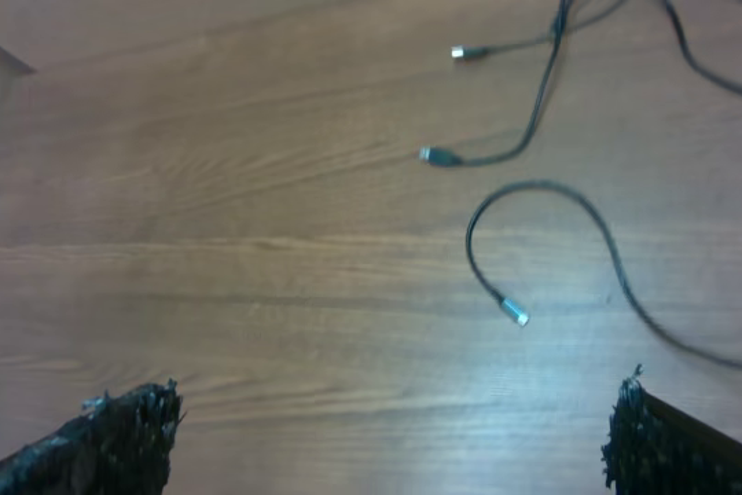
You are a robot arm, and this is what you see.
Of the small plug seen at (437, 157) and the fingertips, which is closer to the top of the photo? The small plug seen at (437, 157) is nearer the top of the photo than the fingertips.
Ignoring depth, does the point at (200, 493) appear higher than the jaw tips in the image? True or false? False.
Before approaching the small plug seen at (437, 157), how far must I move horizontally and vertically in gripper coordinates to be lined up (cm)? It's 4.0 cm right and 4.6 cm down.
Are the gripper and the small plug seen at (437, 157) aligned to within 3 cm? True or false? False
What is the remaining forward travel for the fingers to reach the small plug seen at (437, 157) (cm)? Around 42.0 cm to go.
